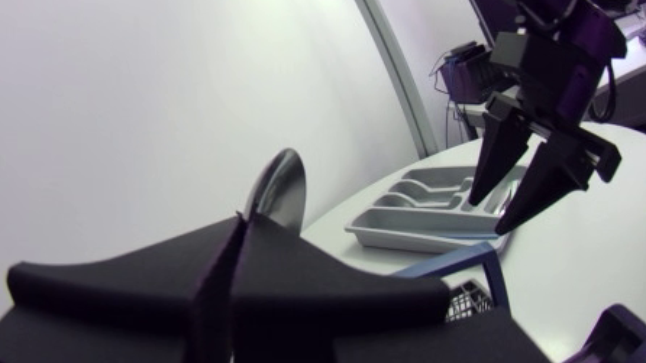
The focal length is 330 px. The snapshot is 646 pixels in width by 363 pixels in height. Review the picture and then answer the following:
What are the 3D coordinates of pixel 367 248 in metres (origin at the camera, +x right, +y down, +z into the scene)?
(0.101, 0.148, 0.718)

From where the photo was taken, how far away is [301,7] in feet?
3.498

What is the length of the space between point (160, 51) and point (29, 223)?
1.697ft

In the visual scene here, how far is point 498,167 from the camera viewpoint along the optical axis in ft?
0.873

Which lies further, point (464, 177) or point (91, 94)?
point (464, 177)

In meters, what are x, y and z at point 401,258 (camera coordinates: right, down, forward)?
(0.158, 0.152, 0.626)

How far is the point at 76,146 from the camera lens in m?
0.540

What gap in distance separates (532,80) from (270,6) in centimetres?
97.6

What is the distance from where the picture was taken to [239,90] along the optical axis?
2.800 ft

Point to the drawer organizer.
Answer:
[417,207]

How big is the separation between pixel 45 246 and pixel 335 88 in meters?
1.010

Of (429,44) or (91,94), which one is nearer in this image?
(91,94)

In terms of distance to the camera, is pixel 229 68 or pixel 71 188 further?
pixel 229 68

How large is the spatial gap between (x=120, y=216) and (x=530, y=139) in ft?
3.438

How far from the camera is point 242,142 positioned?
2.778 feet

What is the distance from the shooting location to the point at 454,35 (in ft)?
6.331

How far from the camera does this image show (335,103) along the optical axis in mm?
1126

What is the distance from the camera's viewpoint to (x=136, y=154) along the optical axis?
641 millimetres
